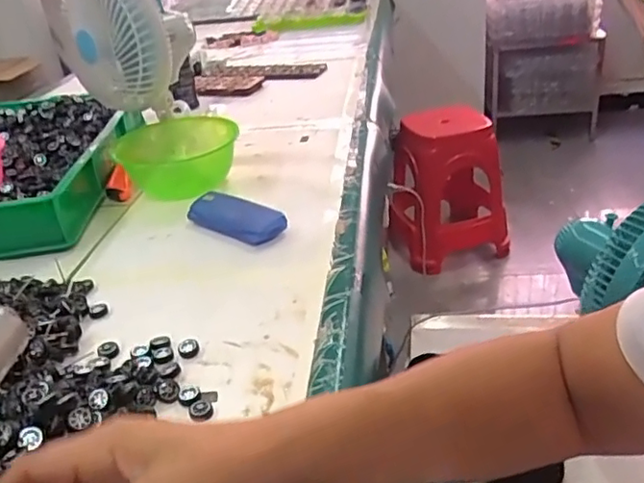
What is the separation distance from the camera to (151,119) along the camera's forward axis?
1.099m

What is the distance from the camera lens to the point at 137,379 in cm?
53.1

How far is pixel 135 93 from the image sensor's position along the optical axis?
89.0 cm

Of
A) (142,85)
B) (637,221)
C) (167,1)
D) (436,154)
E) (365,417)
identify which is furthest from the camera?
(167,1)

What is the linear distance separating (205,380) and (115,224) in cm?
37.8

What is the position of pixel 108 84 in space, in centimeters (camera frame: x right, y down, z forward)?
(-33.0, -24.3, 92.3)

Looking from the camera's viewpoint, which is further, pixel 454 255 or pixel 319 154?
pixel 454 255

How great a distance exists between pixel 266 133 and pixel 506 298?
3.934 ft

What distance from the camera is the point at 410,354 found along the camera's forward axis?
100.7cm

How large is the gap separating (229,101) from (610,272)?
2.854ft

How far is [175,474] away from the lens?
0.923 feet

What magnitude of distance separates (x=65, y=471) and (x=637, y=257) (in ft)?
2.103

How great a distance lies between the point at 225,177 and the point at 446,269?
1.302 metres

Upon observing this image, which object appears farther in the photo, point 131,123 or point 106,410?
point 131,123

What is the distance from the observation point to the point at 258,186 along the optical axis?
91.6cm

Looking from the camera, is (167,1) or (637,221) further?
(167,1)

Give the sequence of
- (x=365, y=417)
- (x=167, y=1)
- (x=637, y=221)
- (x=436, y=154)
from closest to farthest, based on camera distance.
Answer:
1. (x=365, y=417)
2. (x=637, y=221)
3. (x=436, y=154)
4. (x=167, y=1)

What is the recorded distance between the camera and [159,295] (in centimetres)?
67.0

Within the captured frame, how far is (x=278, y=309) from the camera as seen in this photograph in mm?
628

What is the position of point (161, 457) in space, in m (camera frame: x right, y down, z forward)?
(-0.077, 0.103, 0.285)

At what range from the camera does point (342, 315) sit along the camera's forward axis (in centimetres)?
61.4

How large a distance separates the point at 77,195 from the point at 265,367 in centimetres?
51.2

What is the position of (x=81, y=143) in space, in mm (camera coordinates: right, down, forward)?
(-366, -148, 910)
